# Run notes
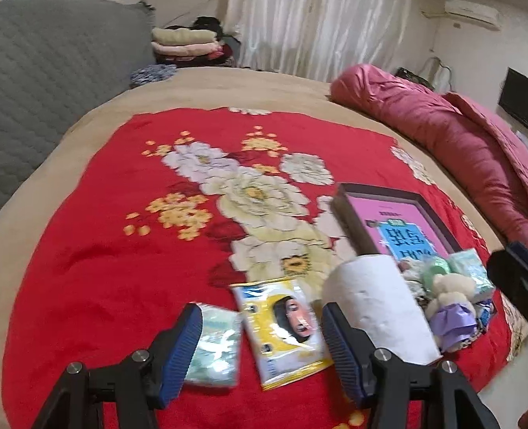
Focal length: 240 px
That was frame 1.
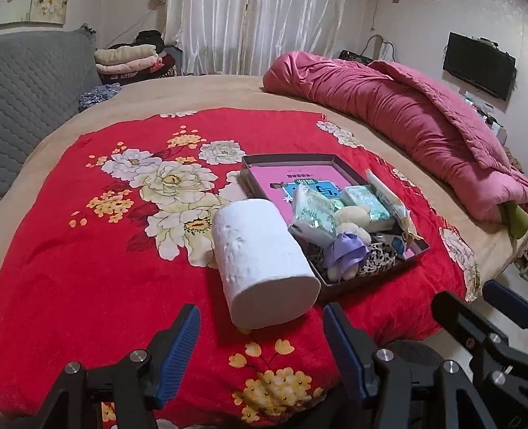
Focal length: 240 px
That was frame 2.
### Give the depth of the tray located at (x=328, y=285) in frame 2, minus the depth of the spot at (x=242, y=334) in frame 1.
1.4 inches

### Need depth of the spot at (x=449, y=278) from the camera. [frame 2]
12.2 inches

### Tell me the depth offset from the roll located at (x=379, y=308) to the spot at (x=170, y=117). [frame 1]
15.5 inches

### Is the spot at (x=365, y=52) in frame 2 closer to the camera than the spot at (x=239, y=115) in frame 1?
No

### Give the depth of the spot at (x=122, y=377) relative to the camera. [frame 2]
2.2 inches

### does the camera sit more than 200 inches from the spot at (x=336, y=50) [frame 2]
No

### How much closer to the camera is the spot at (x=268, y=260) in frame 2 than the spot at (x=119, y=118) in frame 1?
15.2 inches

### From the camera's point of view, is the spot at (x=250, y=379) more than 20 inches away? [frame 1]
No

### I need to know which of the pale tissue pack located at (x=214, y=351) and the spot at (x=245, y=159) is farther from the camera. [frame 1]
The spot at (x=245, y=159)

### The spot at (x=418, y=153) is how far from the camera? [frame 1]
31.2 inches

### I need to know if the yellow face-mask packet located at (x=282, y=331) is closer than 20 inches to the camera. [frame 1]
Yes

